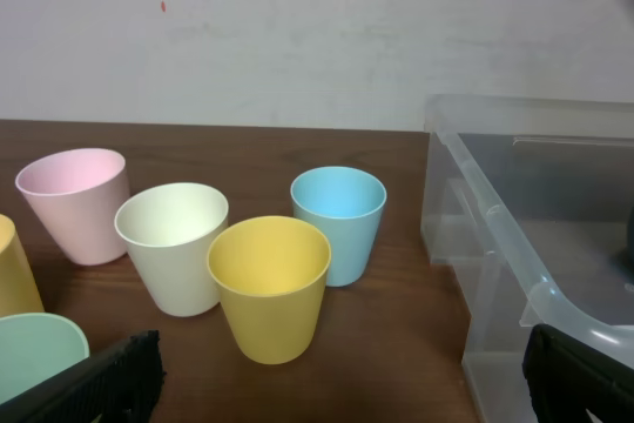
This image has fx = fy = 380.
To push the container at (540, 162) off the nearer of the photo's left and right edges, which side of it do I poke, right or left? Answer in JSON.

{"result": "left"}

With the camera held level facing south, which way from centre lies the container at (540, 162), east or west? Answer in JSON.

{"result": "west"}

